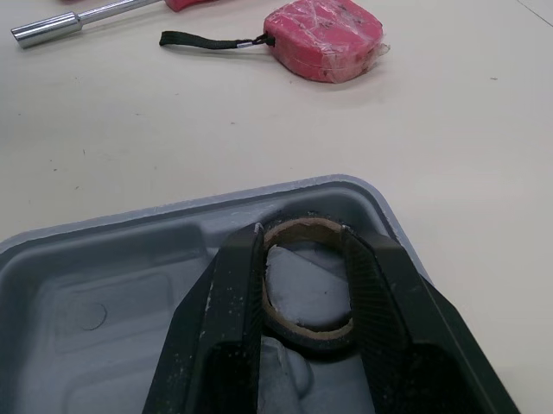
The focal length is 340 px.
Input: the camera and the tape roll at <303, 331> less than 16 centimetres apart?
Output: Yes.
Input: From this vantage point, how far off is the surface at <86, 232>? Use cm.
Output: Approximately 9.8 centimetres.
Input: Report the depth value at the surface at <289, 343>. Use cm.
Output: Approximately 8.9 centimetres.
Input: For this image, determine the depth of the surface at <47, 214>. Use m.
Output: Approximately 0.121 metres.
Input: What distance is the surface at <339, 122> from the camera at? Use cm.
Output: Approximately 15.8 centimetres.
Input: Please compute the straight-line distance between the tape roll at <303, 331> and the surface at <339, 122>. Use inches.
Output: Approximately 4.0 inches.
